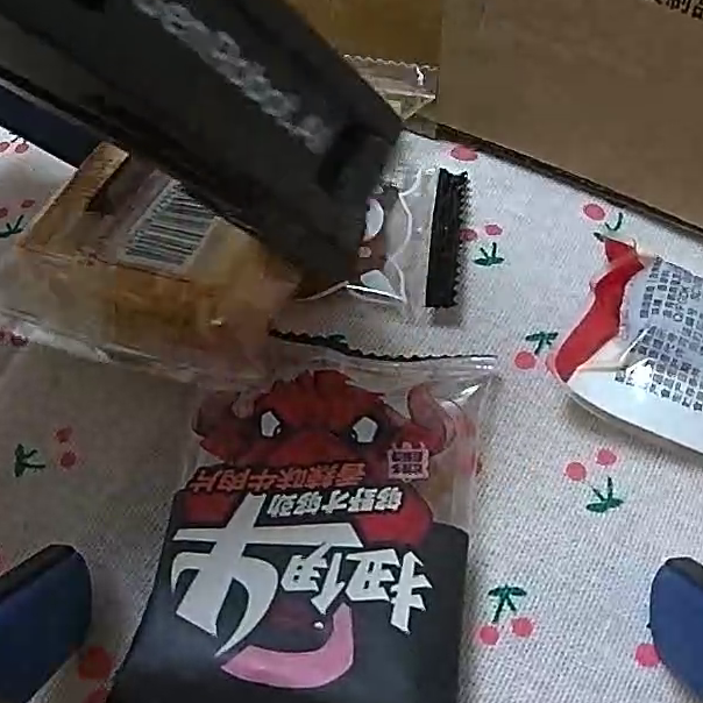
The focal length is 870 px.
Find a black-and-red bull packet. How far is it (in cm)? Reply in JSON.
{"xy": [296, 653], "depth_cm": 12.7}
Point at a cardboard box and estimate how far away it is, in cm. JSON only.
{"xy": [612, 38], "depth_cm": 16.9}
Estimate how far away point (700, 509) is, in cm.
16.2
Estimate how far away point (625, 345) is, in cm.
16.4
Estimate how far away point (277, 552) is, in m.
0.137
